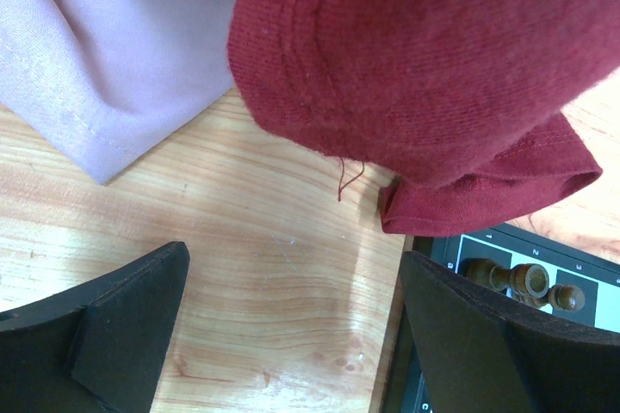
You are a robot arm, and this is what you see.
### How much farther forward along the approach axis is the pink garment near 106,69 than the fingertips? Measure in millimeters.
45

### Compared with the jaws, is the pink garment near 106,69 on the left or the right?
left

